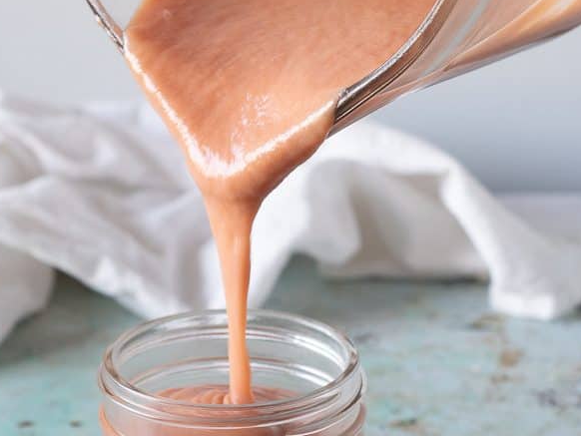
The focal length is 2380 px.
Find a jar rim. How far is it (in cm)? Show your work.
Location: (219, 326)
Edges: (101, 367), (362, 372)
Span in pixels = sqrt((362 - 101)^2 + (372 - 367)^2) = 261 px
True span: about 8.6 cm
Distance from the camera = focal length * true span / span in pixels = 2380 * 8.6 / 261 = 78.4 cm
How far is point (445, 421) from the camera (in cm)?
93.8
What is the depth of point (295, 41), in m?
0.780
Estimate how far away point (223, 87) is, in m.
0.781
